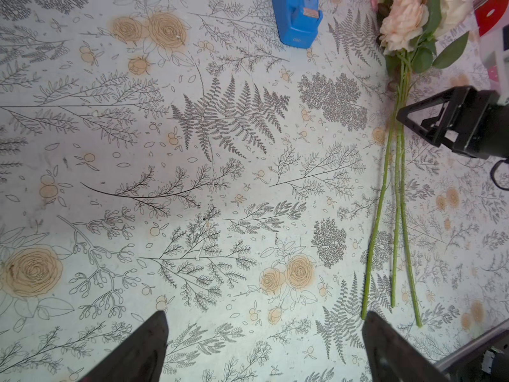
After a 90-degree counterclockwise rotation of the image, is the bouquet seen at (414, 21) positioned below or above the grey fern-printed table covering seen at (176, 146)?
above
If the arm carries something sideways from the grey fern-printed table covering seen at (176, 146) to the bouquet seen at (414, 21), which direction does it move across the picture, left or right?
right
